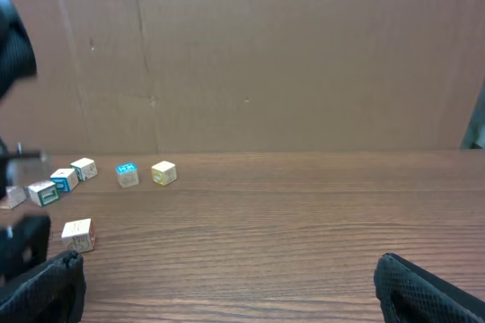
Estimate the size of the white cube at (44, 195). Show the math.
Actual span: about 3.7 cm
Edge pixels: (39, 182), (47, 204)
Span in the image = sqrt((47 - 39)^2 + (204 - 182)^2) = 23 px
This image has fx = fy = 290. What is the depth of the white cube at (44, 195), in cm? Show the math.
Distance = focal length * actual span / span in the image = 290 * 3.7 / 23 = 46.7 cm
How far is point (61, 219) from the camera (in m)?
0.42
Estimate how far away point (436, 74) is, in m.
0.57
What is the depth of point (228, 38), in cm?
54.4
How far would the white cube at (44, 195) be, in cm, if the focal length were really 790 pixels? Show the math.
Distance = focal length * actual span / span in the image = 790 * 3.7 / 23 = 127.1 cm
